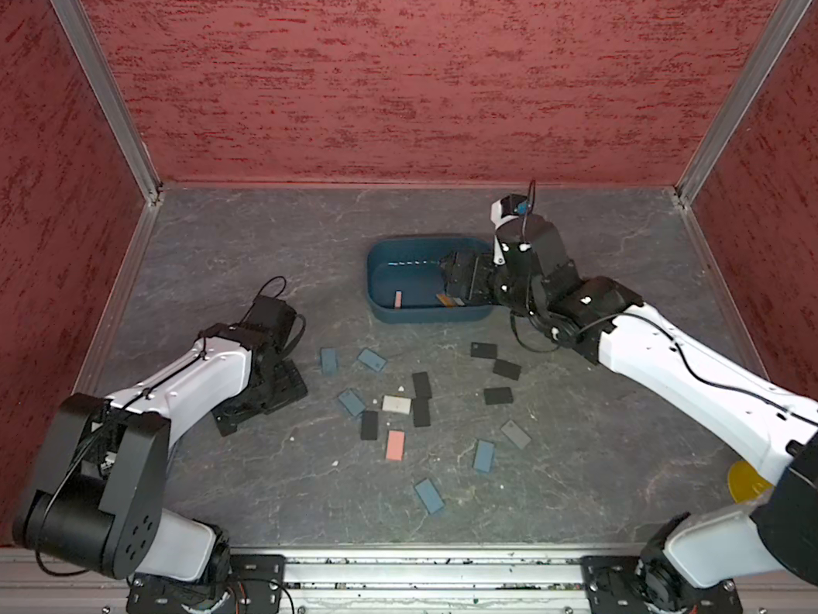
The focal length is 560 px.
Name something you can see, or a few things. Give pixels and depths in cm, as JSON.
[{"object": "grey eraser tilted", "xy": [510, 429], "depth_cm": 89.1}, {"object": "blue eraser tilted top", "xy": [370, 358], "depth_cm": 96.9}, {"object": "black eraser", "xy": [421, 380], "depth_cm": 94.8}, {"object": "blue eraser", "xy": [485, 451], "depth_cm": 86.6}, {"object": "pink eraser", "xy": [396, 439], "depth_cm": 88.1}, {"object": "blue eraser", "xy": [352, 403], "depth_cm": 91.7}]
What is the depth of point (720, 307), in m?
1.053
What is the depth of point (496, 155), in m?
1.190
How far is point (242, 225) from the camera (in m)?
1.167
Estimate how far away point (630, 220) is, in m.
1.185
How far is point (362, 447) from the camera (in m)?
0.878
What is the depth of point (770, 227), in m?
1.006
